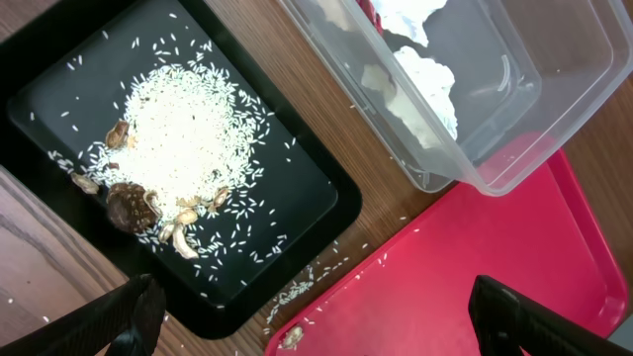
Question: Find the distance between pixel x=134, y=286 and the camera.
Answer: 8.3 centimeters

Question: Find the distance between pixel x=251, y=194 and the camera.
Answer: 30.3 centimeters

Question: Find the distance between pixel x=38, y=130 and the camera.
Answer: 25.9 centimeters

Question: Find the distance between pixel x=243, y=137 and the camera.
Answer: 29.6 centimeters

